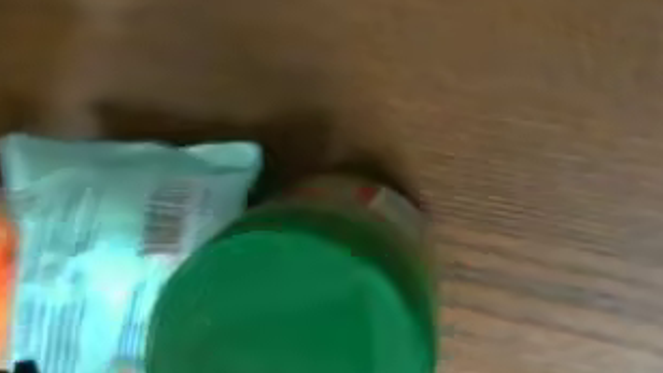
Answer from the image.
Operator: Point (543, 24) and point (33, 80): which is further from the camera?
Robot: Point (33, 80).
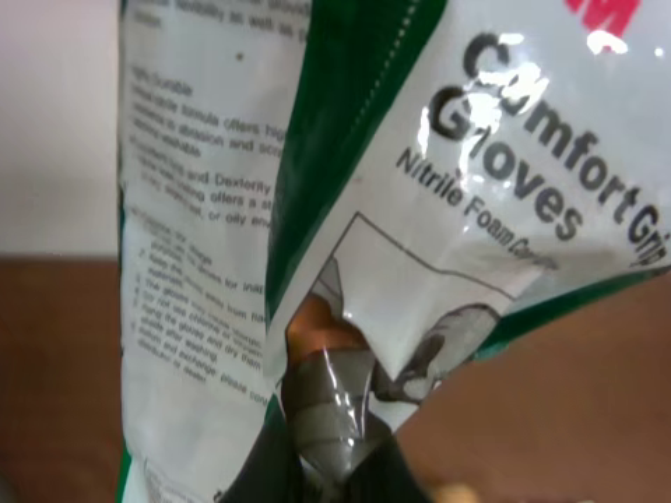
Operator: Point (32, 169) and point (533, 83): which is further from the camera?
Robot: Point (32, 169).
